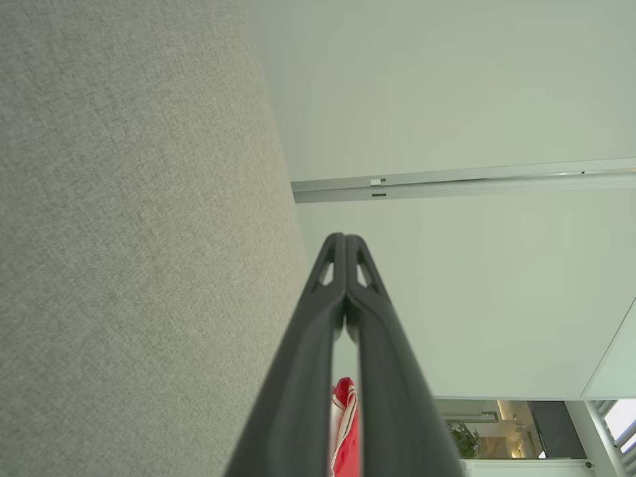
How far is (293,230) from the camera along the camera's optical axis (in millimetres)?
427

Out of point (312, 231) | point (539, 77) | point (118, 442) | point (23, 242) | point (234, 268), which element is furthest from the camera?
point (312, 231)

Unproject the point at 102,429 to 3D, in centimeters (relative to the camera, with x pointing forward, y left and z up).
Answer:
(15.2, 9.9, -8.8)

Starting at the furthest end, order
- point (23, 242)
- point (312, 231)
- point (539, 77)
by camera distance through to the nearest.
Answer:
point (312, 231) > point (539, 77) > point (23, 242)

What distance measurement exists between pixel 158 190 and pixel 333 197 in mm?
617

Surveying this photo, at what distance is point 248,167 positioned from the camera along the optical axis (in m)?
0.293

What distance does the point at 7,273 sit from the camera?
4.46 inches

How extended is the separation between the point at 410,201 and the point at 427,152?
0.402 feet

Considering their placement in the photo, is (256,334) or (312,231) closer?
(256,334)

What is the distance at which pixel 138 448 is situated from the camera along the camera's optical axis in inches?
6.76

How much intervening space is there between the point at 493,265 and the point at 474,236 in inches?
4.25

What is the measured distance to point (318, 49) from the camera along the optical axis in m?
0.586

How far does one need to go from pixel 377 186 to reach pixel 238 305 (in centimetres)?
55.2

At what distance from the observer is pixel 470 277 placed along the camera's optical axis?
836 millimetres

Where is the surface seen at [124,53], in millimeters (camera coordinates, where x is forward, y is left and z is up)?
(158, 95, 91)

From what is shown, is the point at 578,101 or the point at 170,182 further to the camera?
the point at 578,101

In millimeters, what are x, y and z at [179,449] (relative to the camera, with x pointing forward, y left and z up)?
(200, 84, -128)

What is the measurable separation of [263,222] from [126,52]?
0.184 meters

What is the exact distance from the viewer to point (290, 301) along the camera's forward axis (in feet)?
1.279

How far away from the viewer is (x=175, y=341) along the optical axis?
19.5 cm

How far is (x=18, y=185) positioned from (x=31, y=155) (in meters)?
0.012

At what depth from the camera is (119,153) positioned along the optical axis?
15.7cm
